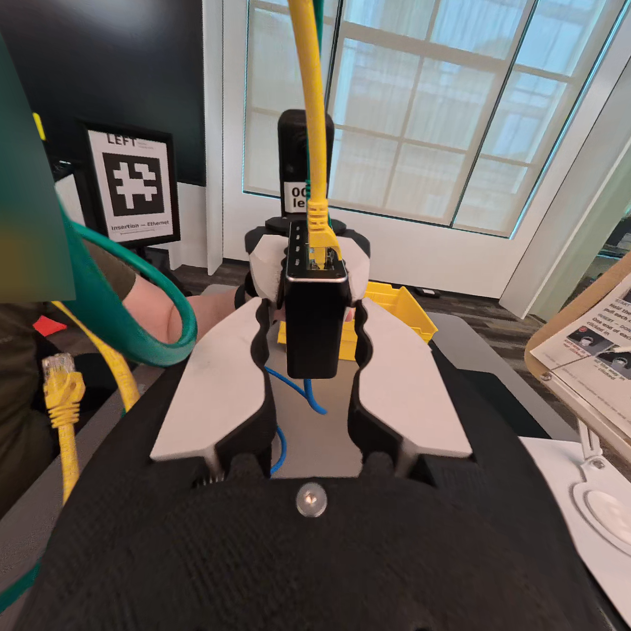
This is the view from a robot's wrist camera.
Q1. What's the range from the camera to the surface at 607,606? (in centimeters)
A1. 26

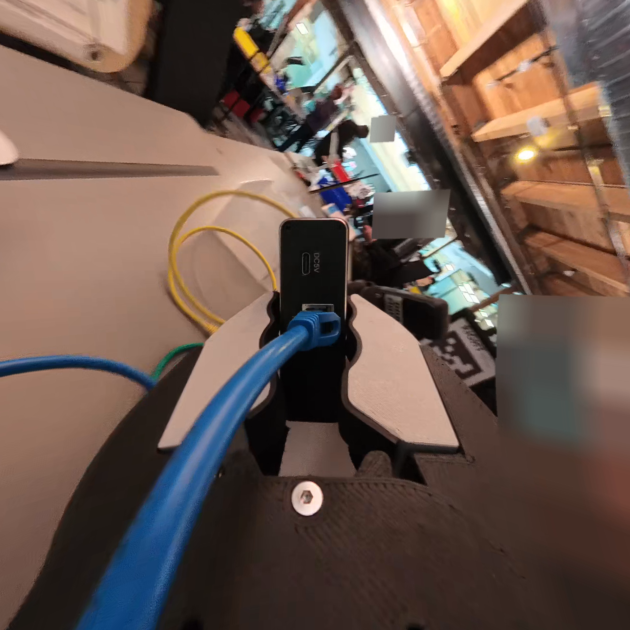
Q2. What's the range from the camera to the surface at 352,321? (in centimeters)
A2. 11

